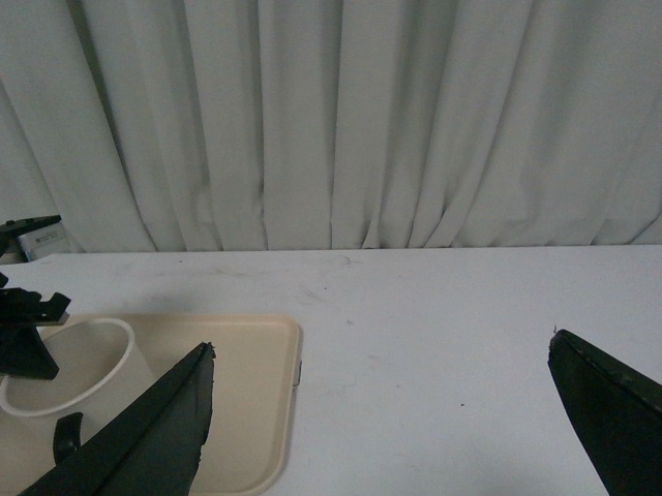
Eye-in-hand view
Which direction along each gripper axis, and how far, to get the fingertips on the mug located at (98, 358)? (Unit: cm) Left by 20.6 centimetres, down by 18.1 centimetres, forward by 17.9 centimetres.
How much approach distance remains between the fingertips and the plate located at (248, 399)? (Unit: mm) Approximately 201 millimetres.
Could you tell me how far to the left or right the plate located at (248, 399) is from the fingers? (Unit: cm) Left by 9.0 centimetres.
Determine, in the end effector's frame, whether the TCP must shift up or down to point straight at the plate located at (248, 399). Down.
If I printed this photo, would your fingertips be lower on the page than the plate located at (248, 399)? No.
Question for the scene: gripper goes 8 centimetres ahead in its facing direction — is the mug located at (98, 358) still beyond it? Yes.
